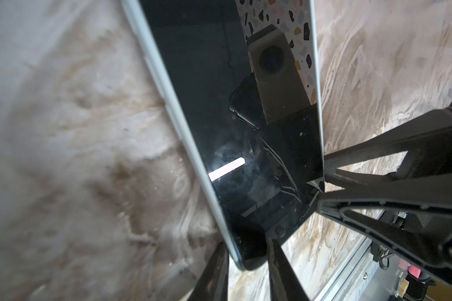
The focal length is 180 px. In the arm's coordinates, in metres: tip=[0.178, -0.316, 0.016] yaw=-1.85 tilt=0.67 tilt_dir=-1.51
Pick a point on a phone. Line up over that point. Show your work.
Phone: at (211, 40)
Where the gripper would land: (244, 251)
Gap right in the image ≈ -0.012 m
Gap up in the image ≈ 0.093 m
Image right, in the arm's axes = (cos(yaw), sin(yaw)) = (cos(-1.85), sin(-1.85)) = (-0.276, -0.961)
Image up, in the arm's axes = (-sin(yaw), cos(yaw)) = (0.961, -0.276)
Move = gap right * image right + gap up * image up = -0.012 * (-0.276, -0.961) + 0.093 * (0.961, -0.276) = (0.093, -0.014) m
Goal = tip + move = (0.178, -0.316) + (0.093, -0.014) = (0.271, -0.330) m
Distance to move = sqrt(0.093^2 + (-0.014)^2) = 0.094 m
Lined up already (within 0.02 m)? 0.094 >= 0.02, so no
